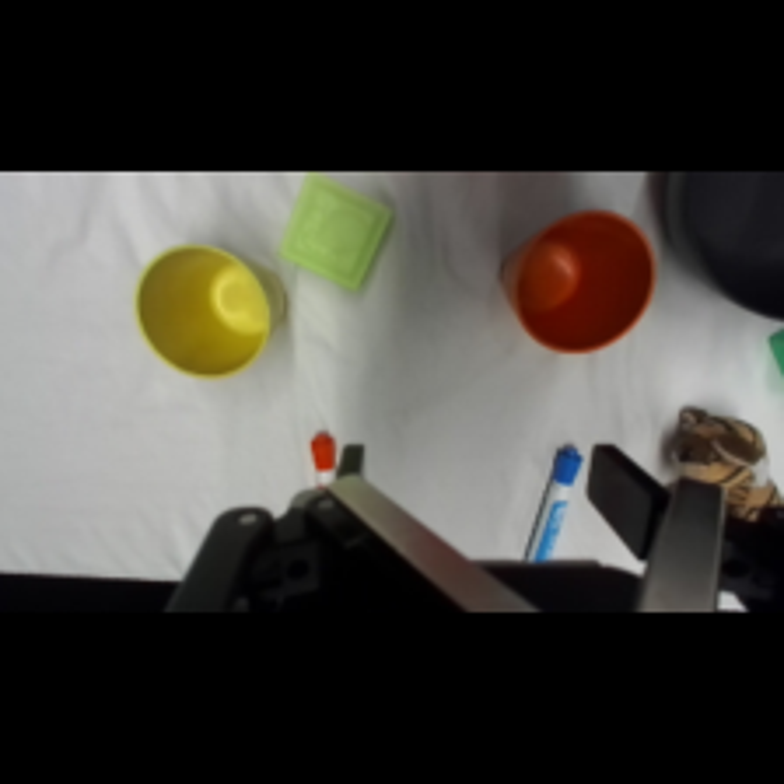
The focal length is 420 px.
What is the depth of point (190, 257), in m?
0.27
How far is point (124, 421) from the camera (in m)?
0.36
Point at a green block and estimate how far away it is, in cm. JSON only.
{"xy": [341, 232], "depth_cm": 25.7}
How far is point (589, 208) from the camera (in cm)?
30.4
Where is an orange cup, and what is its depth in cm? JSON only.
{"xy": [582, 281], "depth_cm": 30.9}
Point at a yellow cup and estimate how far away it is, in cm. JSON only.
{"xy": [208, 309], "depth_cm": 32.2}
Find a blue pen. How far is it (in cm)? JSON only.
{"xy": [558, 498], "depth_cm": 36.8}
